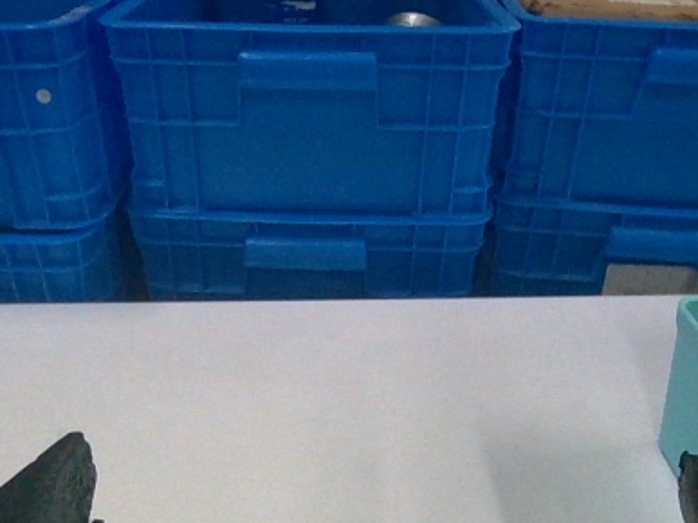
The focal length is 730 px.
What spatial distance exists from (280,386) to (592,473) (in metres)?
0.207

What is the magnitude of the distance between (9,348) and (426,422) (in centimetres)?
30.7

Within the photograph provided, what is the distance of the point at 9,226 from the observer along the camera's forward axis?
571 millimetres

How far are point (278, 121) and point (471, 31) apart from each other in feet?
0.527

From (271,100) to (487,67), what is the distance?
16.7 cm

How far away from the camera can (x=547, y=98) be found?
61.2 centimetres

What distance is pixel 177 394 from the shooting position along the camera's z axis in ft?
1.615

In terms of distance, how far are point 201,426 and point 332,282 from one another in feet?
0.707

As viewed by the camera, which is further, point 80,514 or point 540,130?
point 540,130

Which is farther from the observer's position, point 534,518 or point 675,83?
point 675,83

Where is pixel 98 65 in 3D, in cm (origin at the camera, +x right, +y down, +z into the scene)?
(-19.4, -15.1, 56.1)

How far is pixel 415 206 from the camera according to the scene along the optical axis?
0.617 m

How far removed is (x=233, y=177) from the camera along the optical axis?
1.971 ft

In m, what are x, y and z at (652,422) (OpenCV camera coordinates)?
(0.196, 0.105, 0.472)

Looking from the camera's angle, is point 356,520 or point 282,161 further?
point 282,161

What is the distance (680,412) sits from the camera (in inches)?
16.48

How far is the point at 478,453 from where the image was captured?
0.446 metres

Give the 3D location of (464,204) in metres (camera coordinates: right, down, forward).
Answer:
(0.097, -0.048, 0.618)

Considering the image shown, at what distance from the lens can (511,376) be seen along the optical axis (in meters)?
0.513

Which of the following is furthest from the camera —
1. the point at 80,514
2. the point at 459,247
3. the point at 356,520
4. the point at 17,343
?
the point at 459,247

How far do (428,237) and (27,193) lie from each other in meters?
0.324

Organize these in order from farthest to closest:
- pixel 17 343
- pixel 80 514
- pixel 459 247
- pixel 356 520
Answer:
pixel 459 247 > pixel 17 343 > pixel 356 520 > pixel 80 514

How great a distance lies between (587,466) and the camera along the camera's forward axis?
43.8 cm
